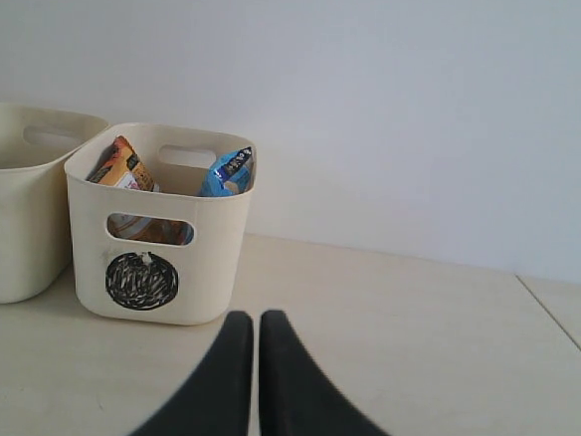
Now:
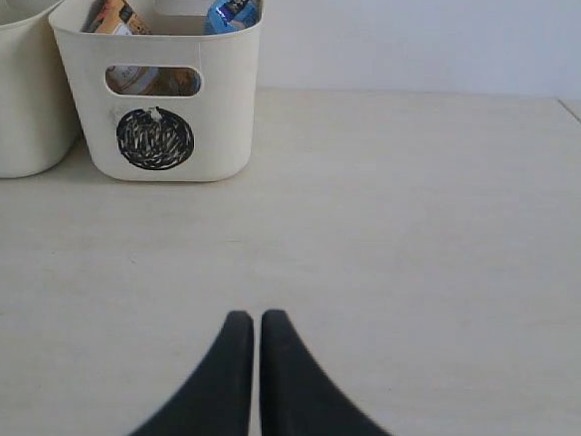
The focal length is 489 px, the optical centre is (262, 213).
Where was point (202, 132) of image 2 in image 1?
[187, 279]
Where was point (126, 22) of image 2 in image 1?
[132, 170]
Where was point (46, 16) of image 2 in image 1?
[62, 163]
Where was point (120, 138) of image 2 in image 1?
[109, 277]
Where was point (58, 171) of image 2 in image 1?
[40, 301]
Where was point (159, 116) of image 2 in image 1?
[150, 261]
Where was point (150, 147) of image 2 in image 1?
[136, 288]
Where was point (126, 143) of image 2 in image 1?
[114, 282]
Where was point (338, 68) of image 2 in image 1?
[317, 225]
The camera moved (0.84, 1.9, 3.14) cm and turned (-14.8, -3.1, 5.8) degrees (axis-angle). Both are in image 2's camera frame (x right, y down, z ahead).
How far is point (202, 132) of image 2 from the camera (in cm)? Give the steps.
In image 1: (187, 279)
Lens distortion: small
With the camera's turn undone = (187, 279) rotated by (14.8, 3.1, -5.8) degrees = (215, 158)
Disparity in y = 158 - 132 = 26 px
Pixels from centre = 158 - 213 = -55 px
Depth = (focal length × move down - pixels from centre × move ahead) / disparity = (489 × 1.9 - (-55) × 3.14) / 26 = (929.1 - (-172.7)) / 26 = 1101.8 / 26 = 42.4 cm
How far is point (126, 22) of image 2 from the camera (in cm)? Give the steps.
In image 1: (132, 170)
Lens distortion: small
With the camera's turn undone = (132, 170) rotated by (14.8, 3.1, -5.8) degrees = (143, 51)
Disparity in y = 51 - 22 = 29 px
Pixels from centre = 51 - 213 = -162 px
Depth = (focal length × move down - pixels from centre × move ahead) / disparity = (489 × 1.9 - (-162) × 3.14) / 29 = (929.1 - (-508.68)) / 29 = 1437.78 / 29 = 49.6 cm
